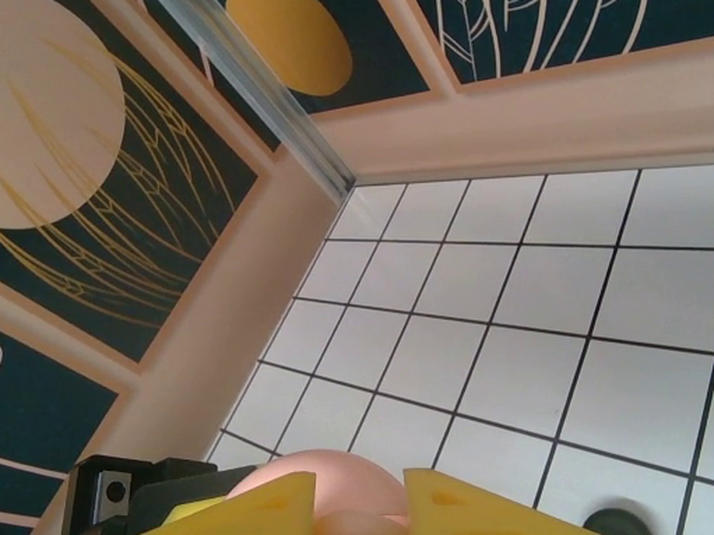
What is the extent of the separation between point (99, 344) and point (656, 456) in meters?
0.582

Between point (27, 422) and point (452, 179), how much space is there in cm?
58.1

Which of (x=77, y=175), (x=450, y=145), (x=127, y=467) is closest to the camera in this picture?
(x=127, y=467)

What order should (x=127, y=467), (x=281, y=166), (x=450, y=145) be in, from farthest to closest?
(x=281, y=166), (x=450, y=145), (x=127, y=467)

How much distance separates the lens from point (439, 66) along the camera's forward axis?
2.061 feet

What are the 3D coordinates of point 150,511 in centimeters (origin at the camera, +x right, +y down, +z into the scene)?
(-5.2, 6.1, 13.4)

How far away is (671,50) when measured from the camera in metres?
0.497

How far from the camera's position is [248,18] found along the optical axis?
0.697m

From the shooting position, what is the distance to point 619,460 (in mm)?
419

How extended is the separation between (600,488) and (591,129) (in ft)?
1.237

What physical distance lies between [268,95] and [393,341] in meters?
0.396

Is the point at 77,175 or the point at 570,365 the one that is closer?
the point at 570,365

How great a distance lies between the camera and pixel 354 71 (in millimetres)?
696

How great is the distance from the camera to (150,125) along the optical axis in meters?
0.679

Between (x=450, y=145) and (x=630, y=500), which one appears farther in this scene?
(x=450, y=145)

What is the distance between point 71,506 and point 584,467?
392 mm

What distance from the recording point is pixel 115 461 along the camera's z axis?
0.529ft

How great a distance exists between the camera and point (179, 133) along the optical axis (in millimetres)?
707

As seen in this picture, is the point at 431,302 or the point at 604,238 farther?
the point at 431,302

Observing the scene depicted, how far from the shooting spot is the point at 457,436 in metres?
0.506

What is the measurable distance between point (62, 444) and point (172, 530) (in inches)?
25.69

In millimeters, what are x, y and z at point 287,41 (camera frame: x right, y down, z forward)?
(-88, -282, 703)

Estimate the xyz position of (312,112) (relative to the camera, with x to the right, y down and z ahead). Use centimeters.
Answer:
(-6.4, -22.1, 80.2)
